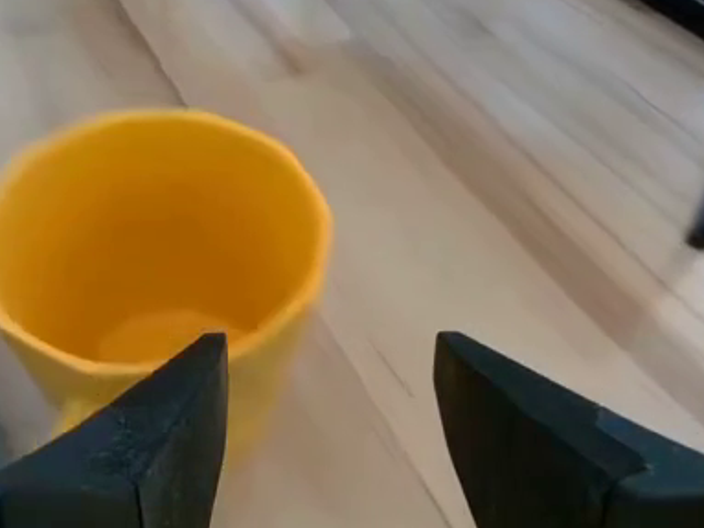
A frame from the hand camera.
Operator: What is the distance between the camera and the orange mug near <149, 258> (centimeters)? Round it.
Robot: The z-distance from the camera to the orange mug near <149, 258> is 21 cm.
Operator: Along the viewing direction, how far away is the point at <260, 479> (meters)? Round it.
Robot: From the lens, the point at <260, 479> is about 0.20 m away.
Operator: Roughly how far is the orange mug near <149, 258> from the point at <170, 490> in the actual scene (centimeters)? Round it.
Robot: The estimated distance from the point at <170, 490> to the orange mug near <149, 258> is 15 cm.
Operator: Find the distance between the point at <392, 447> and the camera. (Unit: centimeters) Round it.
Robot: The z-distance from the camera to the point at <392, 447> is 22 cm.
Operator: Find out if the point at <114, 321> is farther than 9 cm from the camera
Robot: Yep.
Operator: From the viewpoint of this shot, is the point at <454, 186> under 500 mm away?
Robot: Yep.
